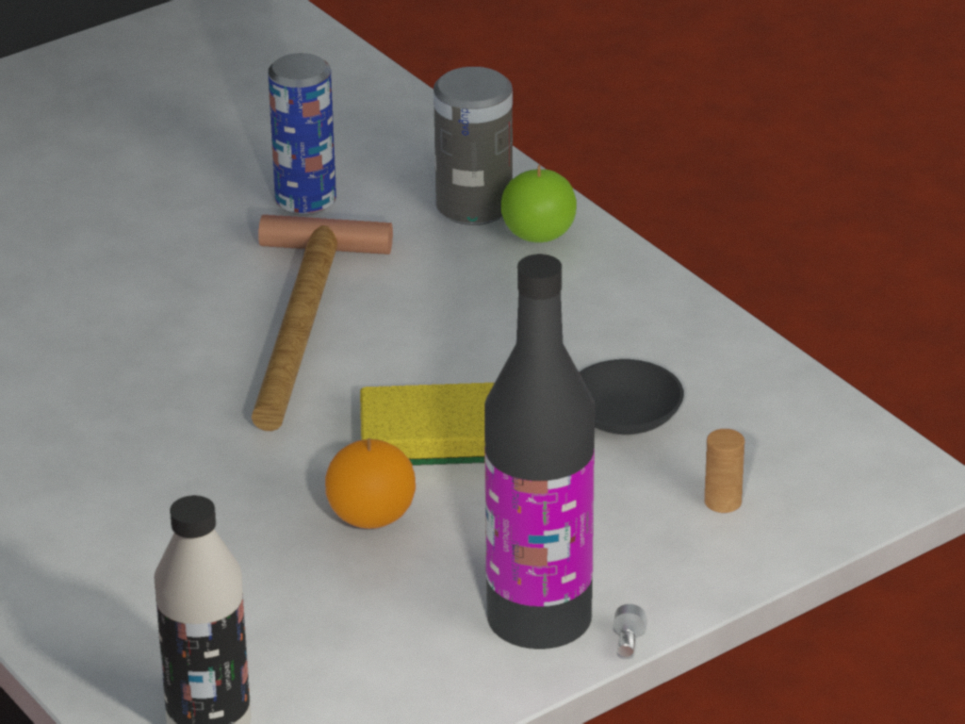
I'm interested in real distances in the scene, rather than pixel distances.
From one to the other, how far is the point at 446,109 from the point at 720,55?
195.3 centimetres

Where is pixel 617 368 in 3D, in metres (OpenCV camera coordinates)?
(0.107, 0.005, 2.509)

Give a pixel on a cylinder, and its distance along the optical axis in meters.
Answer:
(724, 470), 2.362 meters

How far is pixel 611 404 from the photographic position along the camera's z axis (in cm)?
249.3

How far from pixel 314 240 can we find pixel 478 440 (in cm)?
31.0

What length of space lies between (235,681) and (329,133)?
2.220 feet

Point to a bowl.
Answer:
(631, 395)

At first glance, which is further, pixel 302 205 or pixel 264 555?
pixel 302 205

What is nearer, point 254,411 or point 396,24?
point 254,411

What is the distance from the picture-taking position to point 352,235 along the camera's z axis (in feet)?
8.743

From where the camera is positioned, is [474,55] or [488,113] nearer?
[488,113]

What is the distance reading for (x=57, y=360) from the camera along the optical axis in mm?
2557

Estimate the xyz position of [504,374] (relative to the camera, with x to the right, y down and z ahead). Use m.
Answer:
(0.015, 0.009, 2.160)

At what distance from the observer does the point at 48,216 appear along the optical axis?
2733 mm

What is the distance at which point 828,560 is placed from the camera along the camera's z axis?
2.338 m

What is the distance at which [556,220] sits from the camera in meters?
2.659

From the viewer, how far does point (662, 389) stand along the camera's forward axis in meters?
2.495

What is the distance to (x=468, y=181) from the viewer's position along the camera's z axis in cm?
268.5

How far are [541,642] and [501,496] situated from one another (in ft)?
0.414
